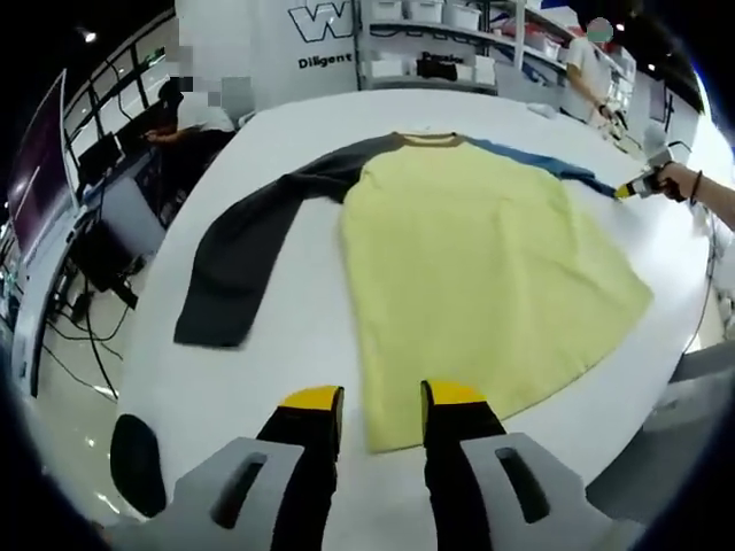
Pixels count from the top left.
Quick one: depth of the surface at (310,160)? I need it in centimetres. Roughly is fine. It's roughly 36 cm from the lens.
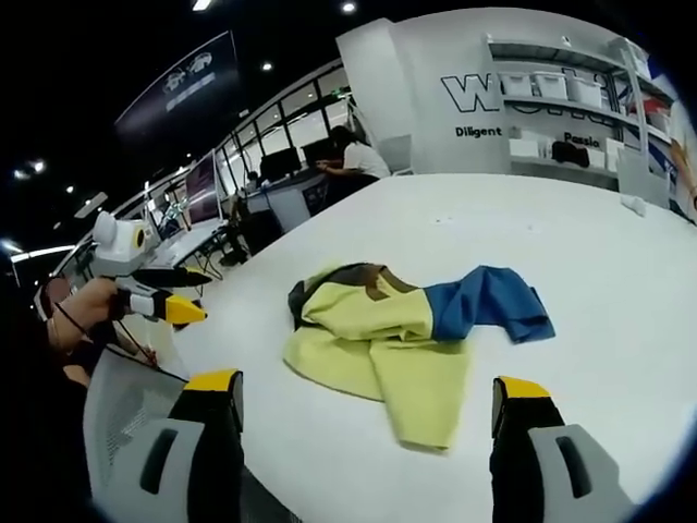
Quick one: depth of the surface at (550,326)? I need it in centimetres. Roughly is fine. It's roughly 21 cm from the lens.
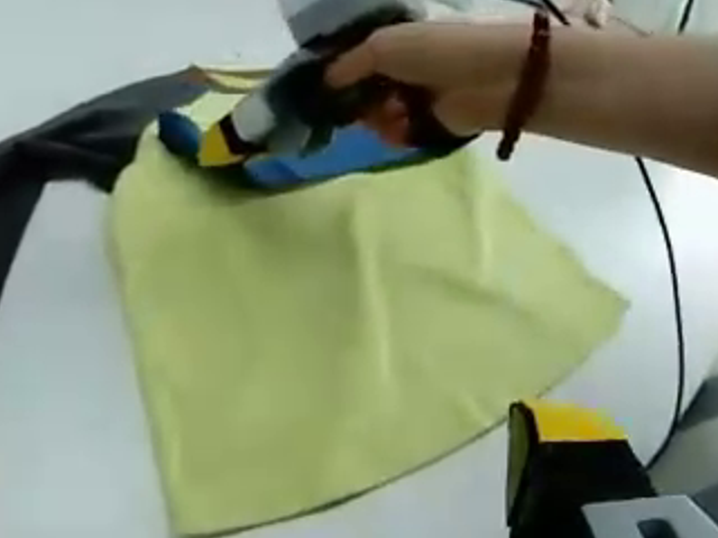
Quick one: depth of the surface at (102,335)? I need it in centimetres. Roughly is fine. It's roughly 23 cm from the lens.
